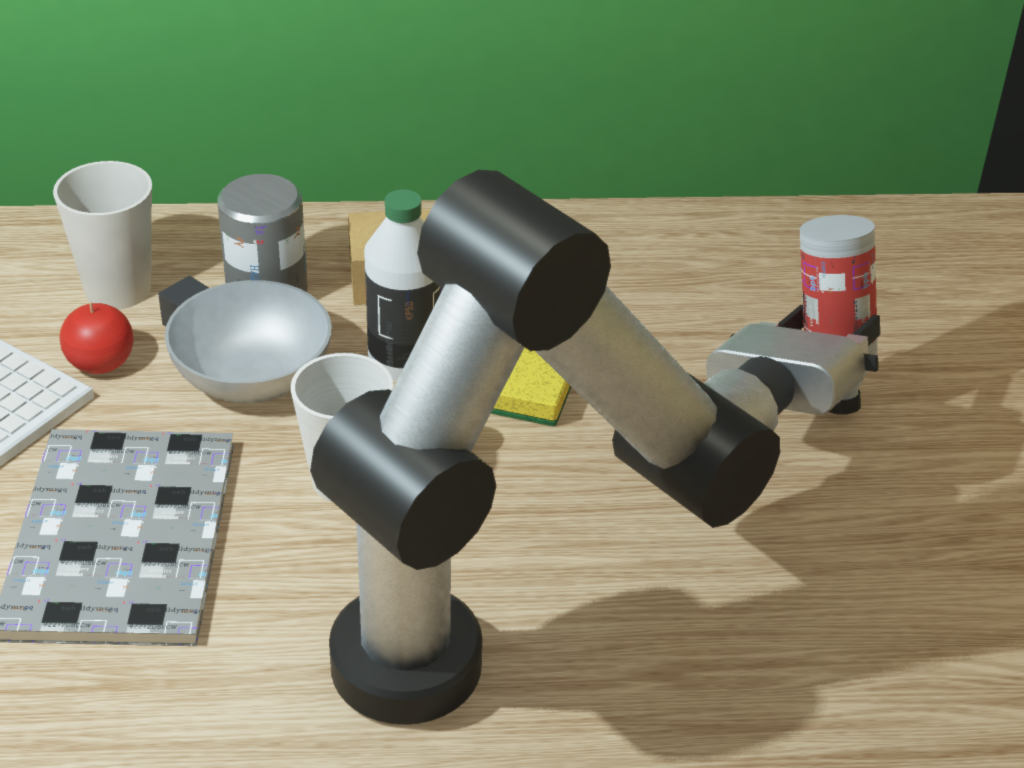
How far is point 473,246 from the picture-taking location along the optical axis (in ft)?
3.417

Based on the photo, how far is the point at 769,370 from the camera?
130.1cm

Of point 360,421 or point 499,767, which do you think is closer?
point 360,421

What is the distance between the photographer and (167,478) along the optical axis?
53.44 inches

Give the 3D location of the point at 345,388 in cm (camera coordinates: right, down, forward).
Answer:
(-13.3, 0.4, 136.1)

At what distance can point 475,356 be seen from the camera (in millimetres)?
1058

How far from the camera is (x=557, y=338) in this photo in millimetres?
1070

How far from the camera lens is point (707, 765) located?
1.176 m

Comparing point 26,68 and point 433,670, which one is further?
point 26,68

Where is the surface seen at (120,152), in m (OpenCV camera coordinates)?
(-0.428, -0.253, 1.863)

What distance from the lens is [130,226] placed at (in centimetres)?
148.3

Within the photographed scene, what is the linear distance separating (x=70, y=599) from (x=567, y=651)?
36.8 centimetres

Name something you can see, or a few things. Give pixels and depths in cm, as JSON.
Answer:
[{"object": "book", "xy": [117, 539], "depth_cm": 130.5}, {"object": "bottle", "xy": [397, 284], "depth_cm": 140.9}]

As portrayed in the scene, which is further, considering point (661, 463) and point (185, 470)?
point (185, 470)

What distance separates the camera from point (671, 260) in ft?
5.330

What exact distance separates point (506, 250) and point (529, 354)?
0.447 meters

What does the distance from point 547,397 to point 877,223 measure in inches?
17.74

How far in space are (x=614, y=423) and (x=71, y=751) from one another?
1.430 feet
